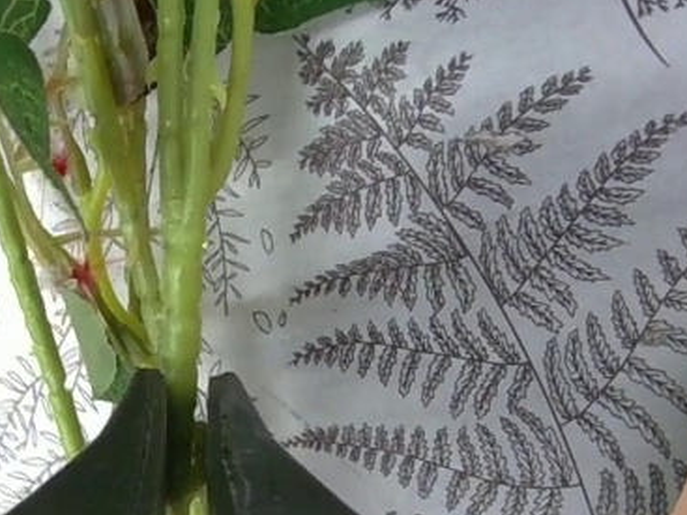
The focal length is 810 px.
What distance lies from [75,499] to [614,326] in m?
0.108

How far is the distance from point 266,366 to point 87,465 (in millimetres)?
79

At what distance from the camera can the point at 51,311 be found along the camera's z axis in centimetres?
17.8

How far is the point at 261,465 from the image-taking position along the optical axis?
0.095 m

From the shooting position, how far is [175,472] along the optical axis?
4.55 inches

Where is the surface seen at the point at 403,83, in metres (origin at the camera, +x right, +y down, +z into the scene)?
(0.011, -0.033, 0.162)

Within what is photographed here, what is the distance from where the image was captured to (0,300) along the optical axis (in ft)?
0.596

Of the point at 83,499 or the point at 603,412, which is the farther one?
the point at 603,412

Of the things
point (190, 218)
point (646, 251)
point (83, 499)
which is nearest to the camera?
point (83, 499)

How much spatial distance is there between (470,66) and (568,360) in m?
0.058

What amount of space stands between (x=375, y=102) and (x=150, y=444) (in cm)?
8.8

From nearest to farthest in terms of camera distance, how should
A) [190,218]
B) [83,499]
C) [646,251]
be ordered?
1. [83,499]
2. [190,218]
3. [646,251]

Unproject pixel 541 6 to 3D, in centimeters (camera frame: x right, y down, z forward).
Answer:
(3.5, -4.5, 15.7)

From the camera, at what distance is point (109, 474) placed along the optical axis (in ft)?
0.294

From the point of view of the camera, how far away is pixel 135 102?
14.7cm

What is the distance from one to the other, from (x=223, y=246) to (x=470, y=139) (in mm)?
54

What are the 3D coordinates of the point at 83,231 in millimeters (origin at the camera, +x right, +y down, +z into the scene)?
(-50, -5, 150)

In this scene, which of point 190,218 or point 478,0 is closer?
point 190,218

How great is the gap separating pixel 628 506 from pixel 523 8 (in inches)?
3.66

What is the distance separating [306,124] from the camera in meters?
0.166

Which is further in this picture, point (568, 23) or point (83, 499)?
point (568, 23)

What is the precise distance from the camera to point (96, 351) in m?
0.150

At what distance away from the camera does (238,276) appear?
0.170 metres
